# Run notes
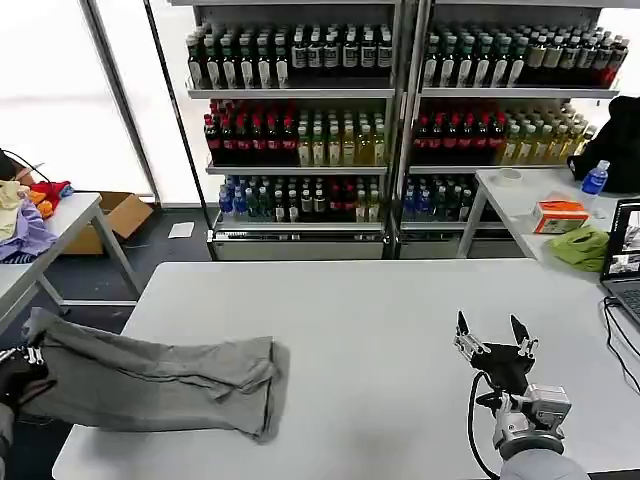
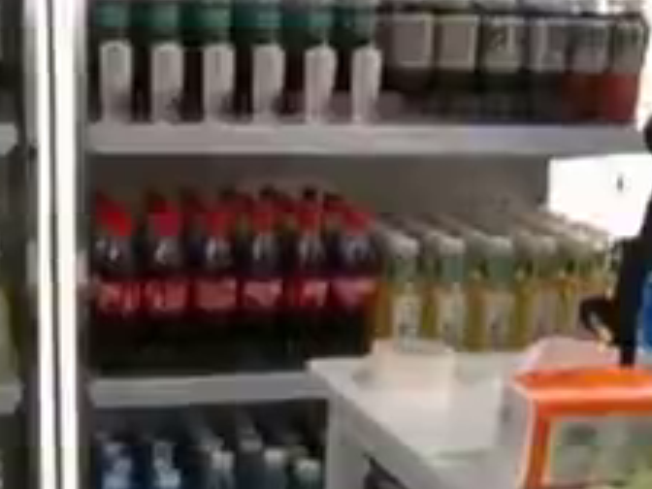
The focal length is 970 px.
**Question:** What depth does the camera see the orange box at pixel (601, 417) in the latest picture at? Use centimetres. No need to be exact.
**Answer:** 87

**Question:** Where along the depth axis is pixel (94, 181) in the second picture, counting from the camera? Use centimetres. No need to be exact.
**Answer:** 160

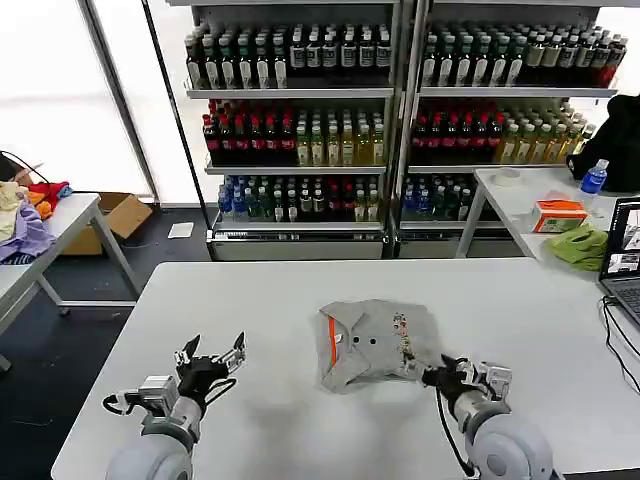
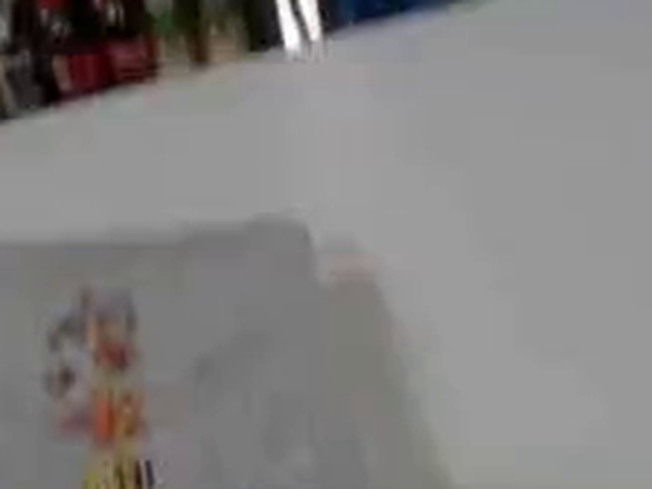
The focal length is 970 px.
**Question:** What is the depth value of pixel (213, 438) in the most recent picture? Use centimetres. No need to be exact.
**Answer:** 32

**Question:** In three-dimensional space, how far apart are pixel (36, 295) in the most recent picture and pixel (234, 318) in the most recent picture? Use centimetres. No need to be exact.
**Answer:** 9

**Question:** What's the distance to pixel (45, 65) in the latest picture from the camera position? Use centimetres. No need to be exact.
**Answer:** 131

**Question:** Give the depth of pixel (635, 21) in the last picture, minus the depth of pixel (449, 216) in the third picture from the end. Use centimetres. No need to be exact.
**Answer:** -131

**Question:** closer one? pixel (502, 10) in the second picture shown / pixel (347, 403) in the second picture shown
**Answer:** pixel (347, 403) in the second picture shown

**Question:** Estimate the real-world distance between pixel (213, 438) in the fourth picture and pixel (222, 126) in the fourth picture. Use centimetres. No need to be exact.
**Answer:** 21

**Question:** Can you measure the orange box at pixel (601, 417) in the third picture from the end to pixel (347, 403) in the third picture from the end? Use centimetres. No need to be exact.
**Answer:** 33

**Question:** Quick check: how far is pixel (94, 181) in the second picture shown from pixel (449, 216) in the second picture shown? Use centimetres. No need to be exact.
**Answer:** 64

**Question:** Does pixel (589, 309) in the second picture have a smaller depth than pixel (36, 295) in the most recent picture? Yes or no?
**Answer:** No.

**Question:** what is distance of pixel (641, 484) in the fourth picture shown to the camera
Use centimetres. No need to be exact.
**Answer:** 28

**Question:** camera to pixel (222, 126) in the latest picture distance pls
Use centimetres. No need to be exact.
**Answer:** 49

